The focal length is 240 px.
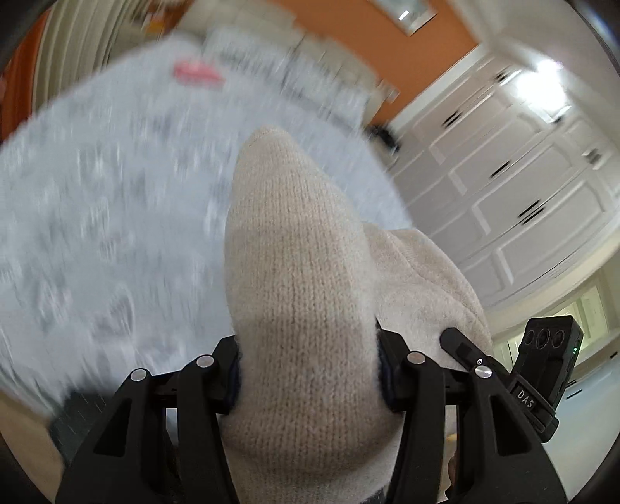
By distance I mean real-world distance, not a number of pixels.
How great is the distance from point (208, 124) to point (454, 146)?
2.120 metres

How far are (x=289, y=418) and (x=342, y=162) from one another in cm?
120.6

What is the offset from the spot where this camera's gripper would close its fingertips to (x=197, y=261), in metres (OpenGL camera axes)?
(-0.209, 0.018, -0.282)

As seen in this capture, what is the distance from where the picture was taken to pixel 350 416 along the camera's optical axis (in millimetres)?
65

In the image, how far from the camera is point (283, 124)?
0.983 m

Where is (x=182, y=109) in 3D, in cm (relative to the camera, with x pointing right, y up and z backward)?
(-42.2, 47.9, -61.1)

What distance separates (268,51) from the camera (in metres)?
1.177

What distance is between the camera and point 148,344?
283mm

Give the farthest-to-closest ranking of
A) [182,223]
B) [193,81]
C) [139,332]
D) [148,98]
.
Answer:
[193,81] → [148,98] → [182,223] → [139,332]

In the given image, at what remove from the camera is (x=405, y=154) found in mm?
2263

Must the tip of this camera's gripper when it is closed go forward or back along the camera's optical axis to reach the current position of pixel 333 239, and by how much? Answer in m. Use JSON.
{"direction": "back", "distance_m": 0.035}

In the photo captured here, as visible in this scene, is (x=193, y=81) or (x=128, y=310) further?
(x=193, y=81)

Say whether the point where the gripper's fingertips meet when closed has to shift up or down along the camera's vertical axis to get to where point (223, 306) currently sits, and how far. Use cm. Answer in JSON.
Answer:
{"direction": "down", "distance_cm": 6.2}

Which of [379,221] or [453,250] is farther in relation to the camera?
[453,250]

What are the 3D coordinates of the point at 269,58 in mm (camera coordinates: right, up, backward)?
(-258, 1263, -1165)

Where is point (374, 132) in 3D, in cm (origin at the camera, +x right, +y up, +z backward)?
(71.0, 130.1, -229.4)

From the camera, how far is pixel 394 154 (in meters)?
2.328

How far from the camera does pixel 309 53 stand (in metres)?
1.390

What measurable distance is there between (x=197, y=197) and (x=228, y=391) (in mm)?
502

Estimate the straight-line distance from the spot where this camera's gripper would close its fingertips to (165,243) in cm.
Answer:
36.6

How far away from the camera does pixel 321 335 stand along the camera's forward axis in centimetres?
7.7

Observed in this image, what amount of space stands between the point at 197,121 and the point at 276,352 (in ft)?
2.592

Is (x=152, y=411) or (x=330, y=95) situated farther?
(x=330, y=95)

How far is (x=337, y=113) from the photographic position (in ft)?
4.833

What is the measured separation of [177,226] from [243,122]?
0.579m

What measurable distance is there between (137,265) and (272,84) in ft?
4.657

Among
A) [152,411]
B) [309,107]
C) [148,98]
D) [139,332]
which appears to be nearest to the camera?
[152,411]
